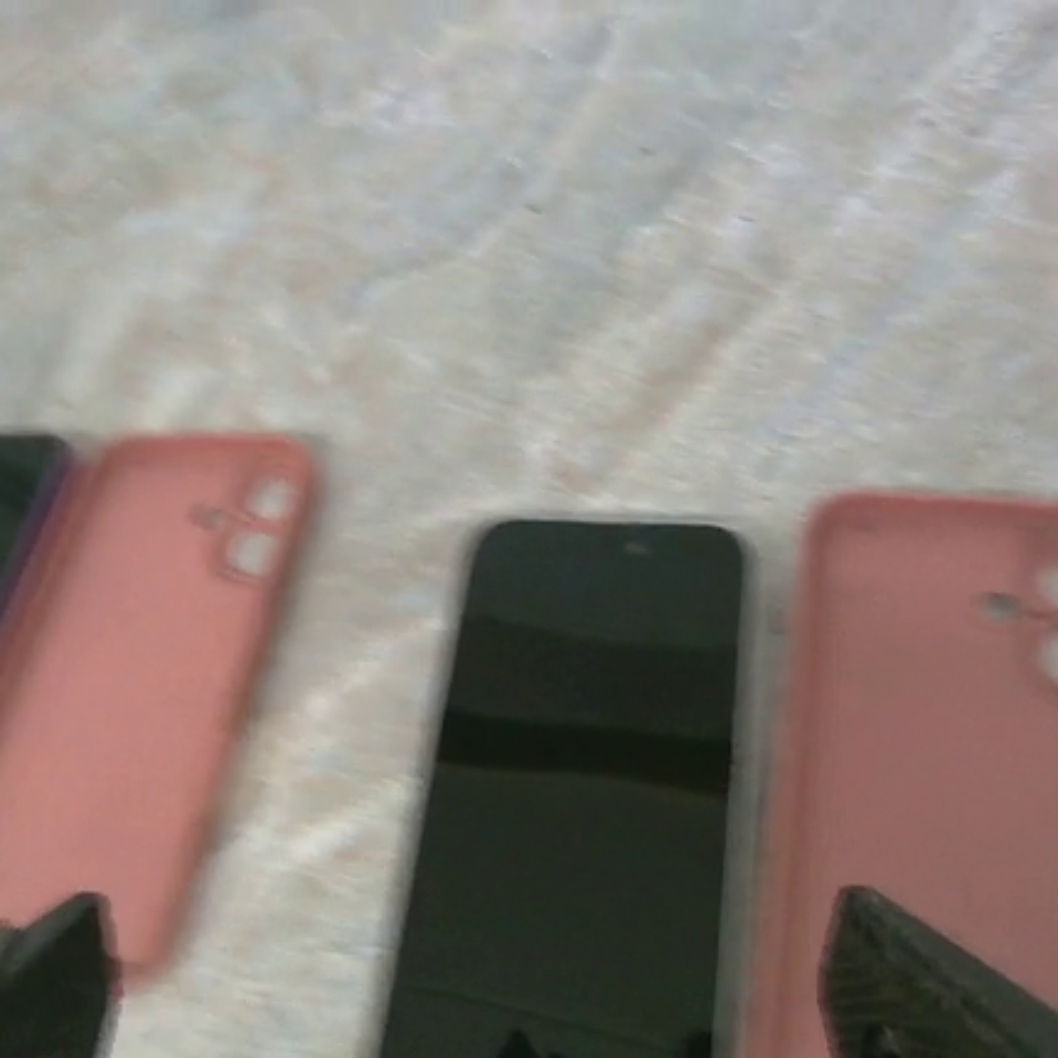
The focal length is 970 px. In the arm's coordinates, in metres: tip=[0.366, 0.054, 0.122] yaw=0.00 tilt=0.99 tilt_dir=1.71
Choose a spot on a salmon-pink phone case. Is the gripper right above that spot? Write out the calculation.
Salmon-pink phone case: at (79, 776)
Where the gripper would land: (588, 1041)
Error right in the image ≈ -0.125 m
Error up in the image ≈ 0.064 m
Image right, in the arm's axes = (cos(yaw), sin(yaw)) = (cos(0.00), sin(0.00)) = (1.000, 0.000)
Image up, in the arm's axes = (-sin(yaw), cos(yaw)) = (0.000, 1.000)
Move = error right · image right + error up · image up = -0.125 · (1.000, 0.000) + 0.064 · (0.000, 1.000) = (-0.125, 0.064) m
Goal = tip + move = (0.366, 0.054) + (-0.125, 0.064) = (0.241, 0.118) m
Length of the move = √((-0.125)² + 0.064²) = 0.140 m
Lined up (within 0.02 m)? 0.140 ≥ 0.02, so no
